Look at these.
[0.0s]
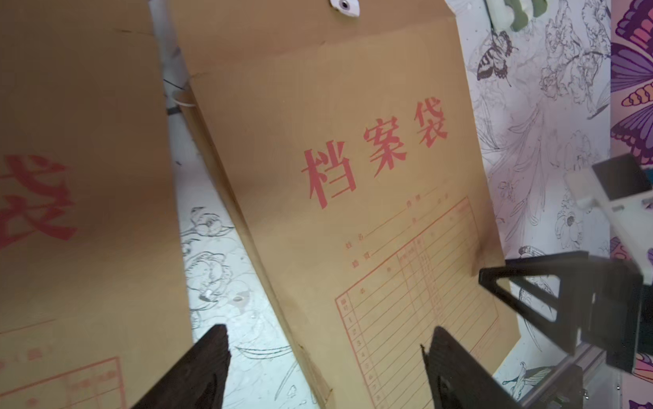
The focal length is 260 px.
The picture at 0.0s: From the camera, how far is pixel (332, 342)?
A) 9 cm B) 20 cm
B
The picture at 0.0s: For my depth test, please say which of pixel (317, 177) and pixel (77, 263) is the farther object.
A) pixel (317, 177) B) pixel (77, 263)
A
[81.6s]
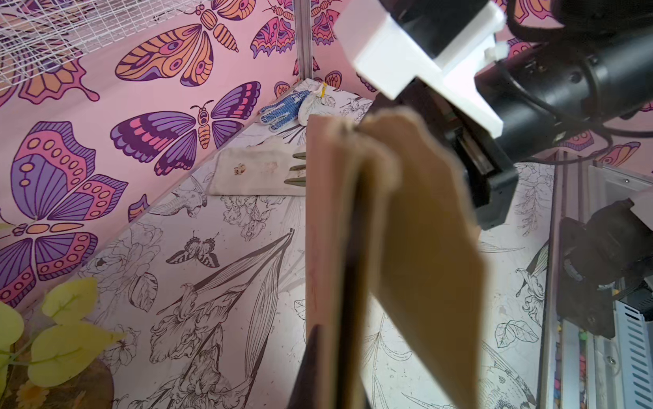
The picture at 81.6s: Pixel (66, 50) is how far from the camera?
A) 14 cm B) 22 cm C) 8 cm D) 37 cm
D
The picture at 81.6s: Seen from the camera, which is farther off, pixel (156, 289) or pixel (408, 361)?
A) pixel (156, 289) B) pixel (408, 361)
A
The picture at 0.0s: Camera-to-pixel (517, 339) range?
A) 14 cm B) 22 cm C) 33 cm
C
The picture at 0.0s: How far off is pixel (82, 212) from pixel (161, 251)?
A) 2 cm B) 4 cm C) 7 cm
B
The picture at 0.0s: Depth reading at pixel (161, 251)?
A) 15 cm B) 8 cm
A
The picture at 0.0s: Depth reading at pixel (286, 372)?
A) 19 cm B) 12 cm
A
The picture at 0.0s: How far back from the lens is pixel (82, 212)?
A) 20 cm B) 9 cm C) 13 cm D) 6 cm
C
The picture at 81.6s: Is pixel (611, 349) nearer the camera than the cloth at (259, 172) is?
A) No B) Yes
B
